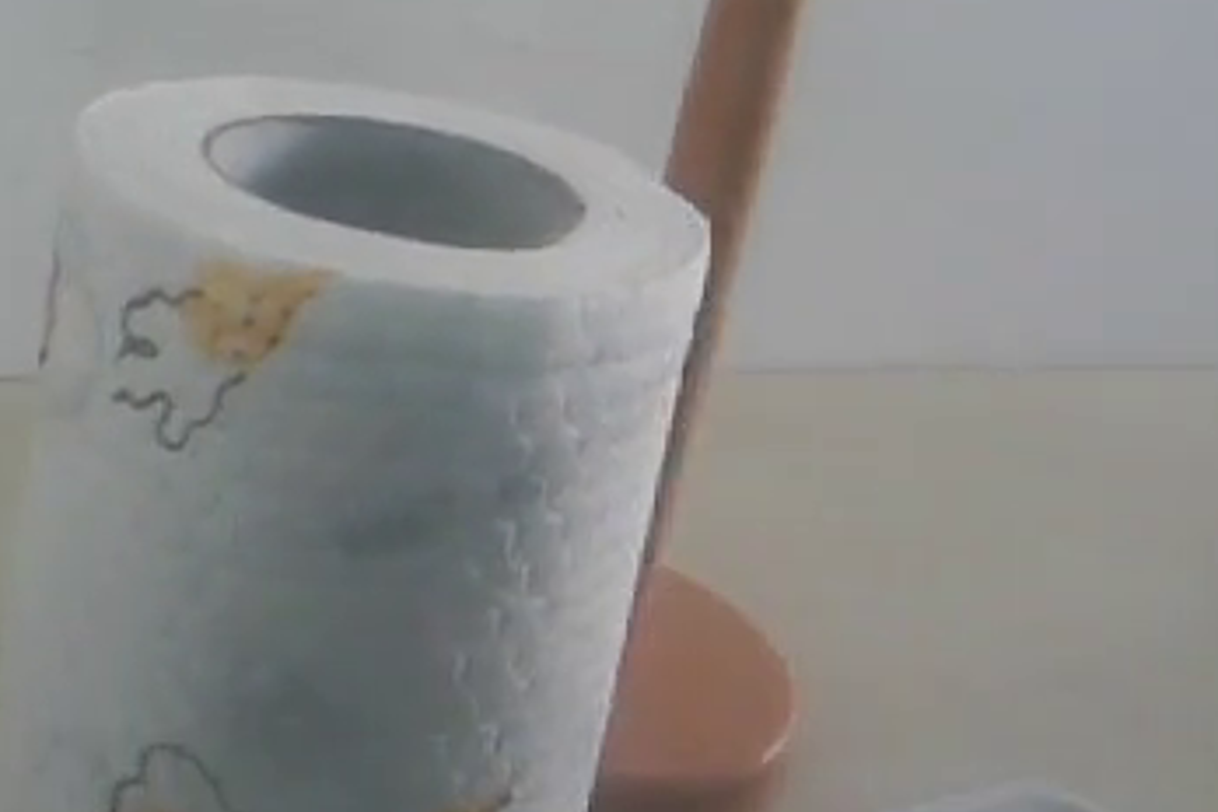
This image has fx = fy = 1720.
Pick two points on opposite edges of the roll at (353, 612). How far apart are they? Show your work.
Actual size ≈ 7.4 cm
Edge pixels: (18, 573), (619, 644)
Apparent size = √((619 − 18)² + (644 − 573)²) = 605 px
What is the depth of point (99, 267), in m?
0.193
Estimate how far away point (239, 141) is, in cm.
22.2
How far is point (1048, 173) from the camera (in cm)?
83.0
